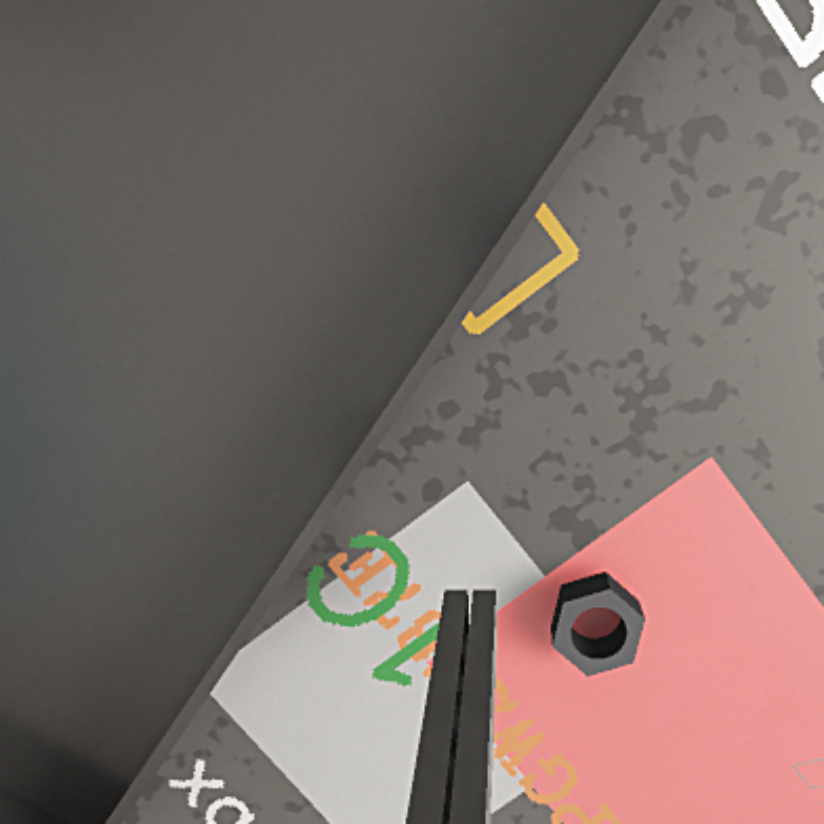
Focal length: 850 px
[request] gripper axis vs the nut: inside 20 mm? Reply YES or NO.
[reply] NO
[request] the tray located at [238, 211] less than 150 mm from the end effector fingertips
Reply YES or NO.
[reply] YES
[request] In this image, is point [202, 66] less than 200 mm from the tips of the fingers? Reply YES or NO.
[reply] YES
[request] lateral offset of point [539, 238] from the gripper fingers? Tell me briefly.
[reply] About 15 mm to the right, I think.
[request] In the gripper frame, how far must I translate up or down so I'm aligned with point [539, 238]? Answer in a sentence.
[reply] Nudge it 75 mm up.
[request] 8.5 mm forward along the gripper axis — would that still leave it short of the nut? Reply YES or NO.
[reply] YES
